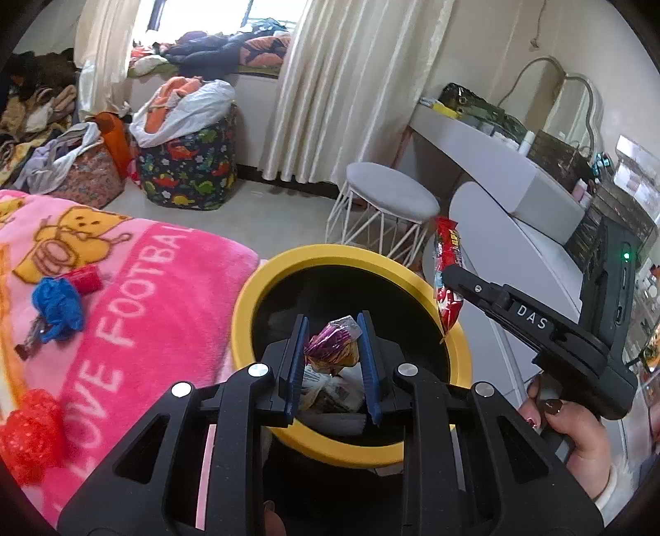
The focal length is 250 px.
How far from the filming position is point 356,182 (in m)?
0.756

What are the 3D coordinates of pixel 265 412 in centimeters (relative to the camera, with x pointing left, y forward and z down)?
(2.0, 6.7, 4.7)

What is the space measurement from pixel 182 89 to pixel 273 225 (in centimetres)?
77.5

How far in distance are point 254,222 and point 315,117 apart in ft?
1.911

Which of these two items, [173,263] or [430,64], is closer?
[173,263]

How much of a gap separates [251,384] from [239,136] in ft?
4.743

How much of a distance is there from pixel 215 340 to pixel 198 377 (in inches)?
1.70

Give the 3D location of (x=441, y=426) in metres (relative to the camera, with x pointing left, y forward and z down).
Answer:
(-0.030, 0.053, 0.044)

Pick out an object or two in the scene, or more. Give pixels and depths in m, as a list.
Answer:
- purple wrapper (334,336): 0.113 m

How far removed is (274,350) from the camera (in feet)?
0.308

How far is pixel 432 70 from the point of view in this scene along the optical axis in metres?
0.962

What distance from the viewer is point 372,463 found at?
14.5 centimetres

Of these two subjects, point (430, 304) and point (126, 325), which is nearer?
point (126, 325)

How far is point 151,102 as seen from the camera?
0.730m

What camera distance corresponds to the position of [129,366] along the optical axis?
0.163m

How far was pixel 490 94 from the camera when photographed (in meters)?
1.001

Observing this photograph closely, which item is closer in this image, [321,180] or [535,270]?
[535,270]

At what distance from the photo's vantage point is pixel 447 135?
790 mm
